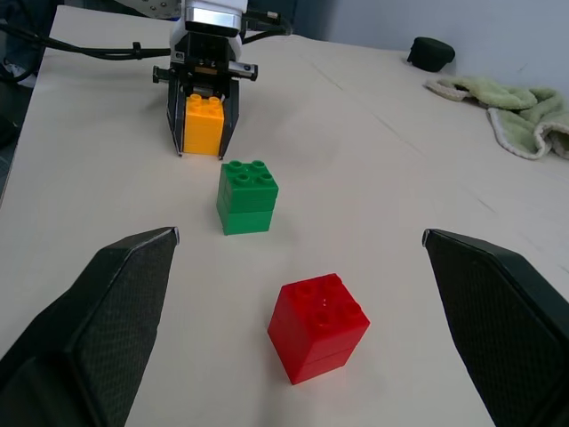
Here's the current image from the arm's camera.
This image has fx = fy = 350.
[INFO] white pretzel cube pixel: Not in frame
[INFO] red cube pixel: (317,326)
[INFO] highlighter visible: No
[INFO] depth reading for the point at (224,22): 0.261 m
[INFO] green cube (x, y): (248,195)
